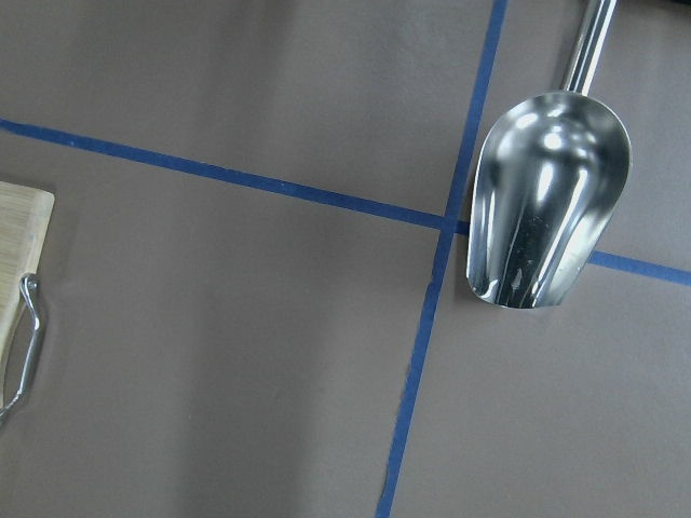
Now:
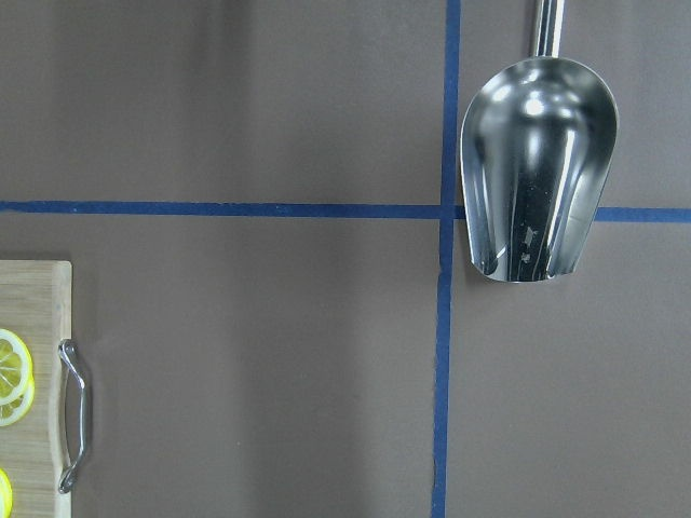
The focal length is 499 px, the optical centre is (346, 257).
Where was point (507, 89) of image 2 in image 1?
[532, 118]
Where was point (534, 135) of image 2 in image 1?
[548, 168]
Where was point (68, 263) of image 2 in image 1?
[51, 195]
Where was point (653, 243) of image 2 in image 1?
[637, 295]
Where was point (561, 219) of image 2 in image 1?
[558, 254]
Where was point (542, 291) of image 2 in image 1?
[525, 320]
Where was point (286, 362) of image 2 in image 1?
[258, 342]
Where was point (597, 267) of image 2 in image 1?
[581, 307]
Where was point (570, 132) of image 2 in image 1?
[582, 172]
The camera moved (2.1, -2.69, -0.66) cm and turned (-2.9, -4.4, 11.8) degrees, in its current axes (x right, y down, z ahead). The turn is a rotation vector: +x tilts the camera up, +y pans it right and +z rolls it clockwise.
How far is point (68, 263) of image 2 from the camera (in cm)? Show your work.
Match in image 1: (51, 195)
Lens distortion: small
With the camera's turn undone = (51, 195) rotated by (2.9, 4.4, -11.8) degrees = (91, 228)
Parallax in y = 228 - 263 = -35 px
Pixels from centre = 228 - 257 = -29 px
Depth = (focal length * move down - pixels from centre * move ahead) / parallax = (499 * (-2.69) - (-29) * (-0.66)) / (-35) = (-1342.31 - 19.14) / (-35) = -1361.45 / (-35) = 38.9 cm
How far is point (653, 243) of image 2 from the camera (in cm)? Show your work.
Match in image 1: (637, 295)
Lens distortion: small
With the camera's turn undone = (637, 295) rotated by (2.9, 4.4, -11.8) degrees = (690, 204)
Parallax in y = 204 - 243 = -39 px
Pixels from centre = 204 - 257 = -53 px
Depth = (focal length * move down - pixels from centre * move ahead) / parallax = (499 * (-2.69) - (-53) * (-0.66)) / (-39) = (-1342.31 - 34.98) / (-39) = -1377.29 / (-39) = 35.3 cm
